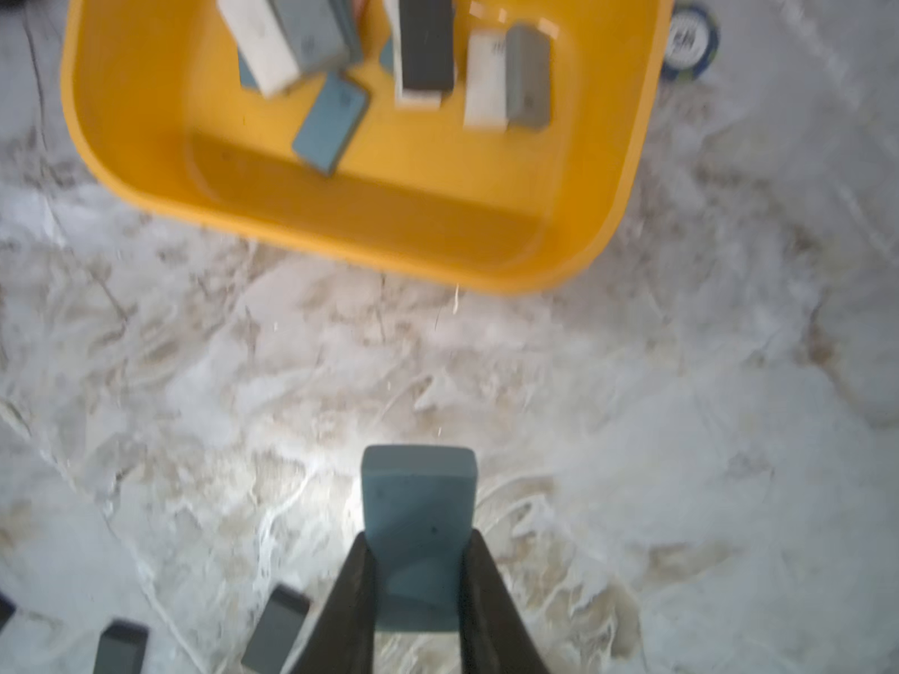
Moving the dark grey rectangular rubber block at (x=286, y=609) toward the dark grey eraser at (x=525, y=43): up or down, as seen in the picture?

up

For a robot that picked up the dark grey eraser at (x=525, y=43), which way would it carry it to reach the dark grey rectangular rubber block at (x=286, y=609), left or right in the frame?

left

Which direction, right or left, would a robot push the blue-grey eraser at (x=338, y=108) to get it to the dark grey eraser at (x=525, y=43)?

right

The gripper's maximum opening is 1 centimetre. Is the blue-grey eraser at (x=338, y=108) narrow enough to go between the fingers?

nope

